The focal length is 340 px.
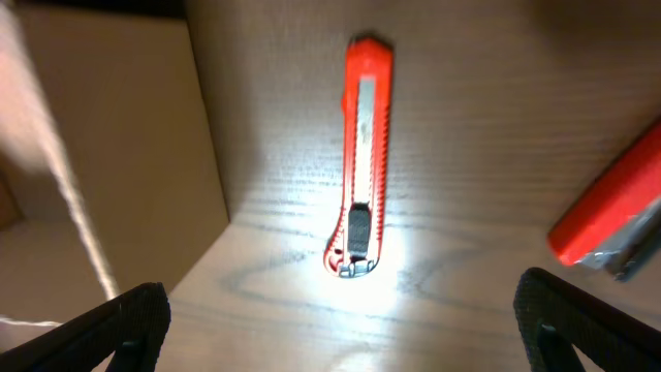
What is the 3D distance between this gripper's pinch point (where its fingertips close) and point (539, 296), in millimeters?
54

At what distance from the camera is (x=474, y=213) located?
0.20 metres

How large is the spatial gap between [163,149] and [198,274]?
0.13m

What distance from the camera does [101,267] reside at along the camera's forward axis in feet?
0.44

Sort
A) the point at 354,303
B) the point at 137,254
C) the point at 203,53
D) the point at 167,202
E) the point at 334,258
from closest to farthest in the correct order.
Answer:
the point at 137,254 → the point at 167,202 → the point at 203,53 → the point at 334,258 → the point at 354,303

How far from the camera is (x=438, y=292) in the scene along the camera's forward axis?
227 millimetres

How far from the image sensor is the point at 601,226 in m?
0.17

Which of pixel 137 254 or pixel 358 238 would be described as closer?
pixel 137 254

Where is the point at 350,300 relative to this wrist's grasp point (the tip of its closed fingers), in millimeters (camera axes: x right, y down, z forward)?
(17, 50, 150)

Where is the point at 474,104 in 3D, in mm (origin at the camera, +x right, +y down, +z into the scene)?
(78, -42, 176)

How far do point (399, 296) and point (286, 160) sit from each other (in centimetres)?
12.3

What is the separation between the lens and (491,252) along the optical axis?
0.21 metres

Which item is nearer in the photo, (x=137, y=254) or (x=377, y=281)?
(x=137, y=254)

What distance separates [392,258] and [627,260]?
0.433 ft

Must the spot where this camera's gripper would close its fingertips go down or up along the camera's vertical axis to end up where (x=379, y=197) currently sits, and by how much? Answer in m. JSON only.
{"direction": "up", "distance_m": 0.027}

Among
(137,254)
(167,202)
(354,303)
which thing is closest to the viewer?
(137,254)

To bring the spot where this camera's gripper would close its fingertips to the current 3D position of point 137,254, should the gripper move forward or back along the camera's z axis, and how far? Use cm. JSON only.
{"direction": "forward", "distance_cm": 5.7}

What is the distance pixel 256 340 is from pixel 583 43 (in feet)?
0.97

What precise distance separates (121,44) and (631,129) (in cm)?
24.4

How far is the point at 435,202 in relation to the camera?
0.662 feet

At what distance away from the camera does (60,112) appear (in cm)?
11.7

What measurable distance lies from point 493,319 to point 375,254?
9.6 cm

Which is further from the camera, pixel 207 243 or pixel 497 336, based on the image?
pixel 497 336

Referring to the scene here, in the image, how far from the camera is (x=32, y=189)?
10.37 inches

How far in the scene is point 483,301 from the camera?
223 mm

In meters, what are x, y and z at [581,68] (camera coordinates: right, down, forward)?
(0.123, -0.056, 0.160)

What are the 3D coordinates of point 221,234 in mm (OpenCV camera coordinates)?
(-72, 34, 228)
